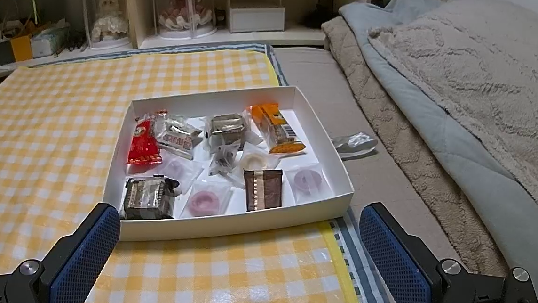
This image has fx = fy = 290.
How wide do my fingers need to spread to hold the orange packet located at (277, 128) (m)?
Approximately 0.046 m

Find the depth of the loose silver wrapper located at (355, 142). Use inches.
Approximately 18.6 in

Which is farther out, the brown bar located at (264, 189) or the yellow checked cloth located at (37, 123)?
The yellow checked cloth

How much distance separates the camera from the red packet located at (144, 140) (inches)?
Approximately 17.0 in

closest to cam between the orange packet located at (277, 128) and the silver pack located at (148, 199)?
The silver pack

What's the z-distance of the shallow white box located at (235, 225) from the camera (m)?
Approximately 0.313 m

